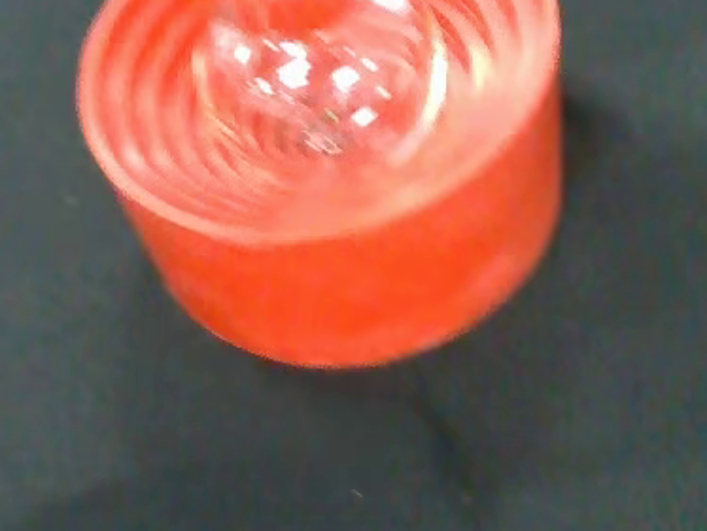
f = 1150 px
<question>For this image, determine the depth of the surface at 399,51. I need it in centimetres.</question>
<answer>approximately 21.9cm</answer>
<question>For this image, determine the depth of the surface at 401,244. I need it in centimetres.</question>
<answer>approximately 20.9cm</answer>
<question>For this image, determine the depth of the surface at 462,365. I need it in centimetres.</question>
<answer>approximately 23.7cm</answer>
